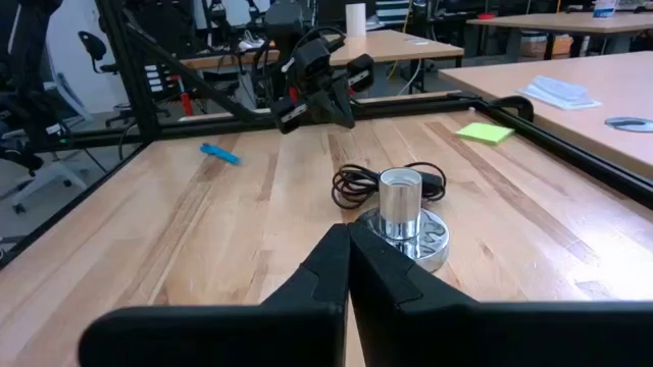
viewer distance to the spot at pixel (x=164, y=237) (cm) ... 39.0
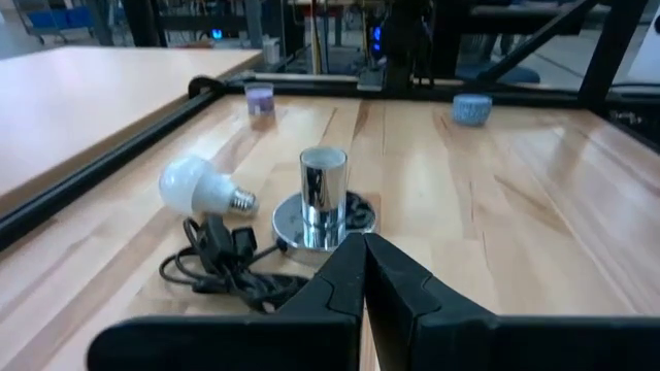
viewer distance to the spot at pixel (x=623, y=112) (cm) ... 61.5
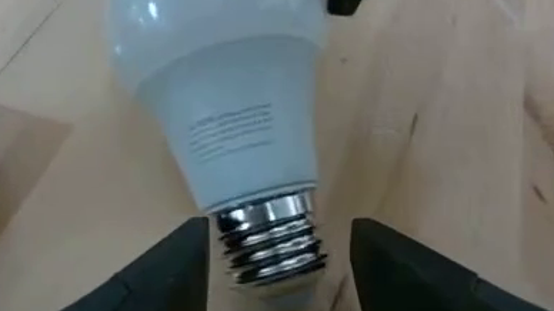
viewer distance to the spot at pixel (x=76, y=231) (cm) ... 12.6
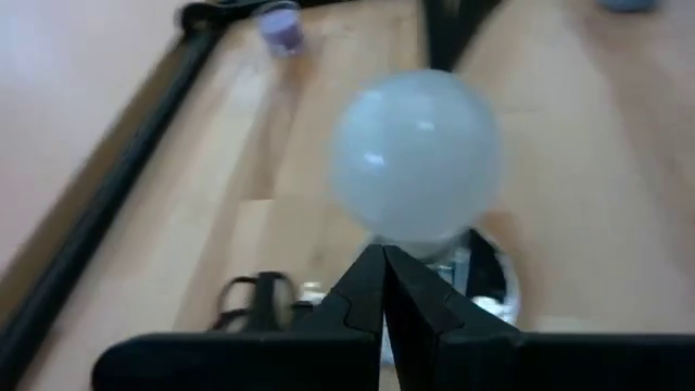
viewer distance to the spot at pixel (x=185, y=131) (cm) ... 37.0
